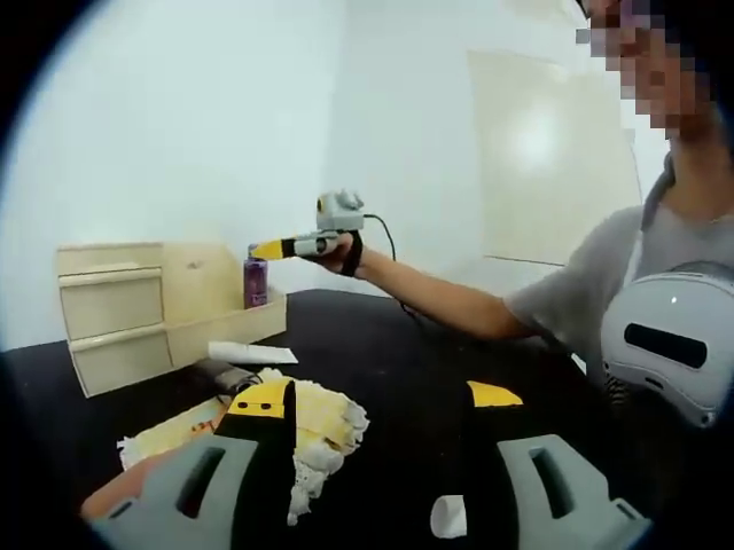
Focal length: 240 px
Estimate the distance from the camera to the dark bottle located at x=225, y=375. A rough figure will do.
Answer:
0.14 m
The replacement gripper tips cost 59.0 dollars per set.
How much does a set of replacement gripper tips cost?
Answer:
59.0 dollars
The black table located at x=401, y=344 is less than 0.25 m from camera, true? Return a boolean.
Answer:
false
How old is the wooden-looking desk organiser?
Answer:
The photo can't show how old the organiser is.
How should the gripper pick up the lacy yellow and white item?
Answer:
Pinch a fold of it gently and lift slowly so the lacy edge doesn't snag or tear.
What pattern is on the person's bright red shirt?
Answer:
The shirt isn't bright red; it is a plain grey one.
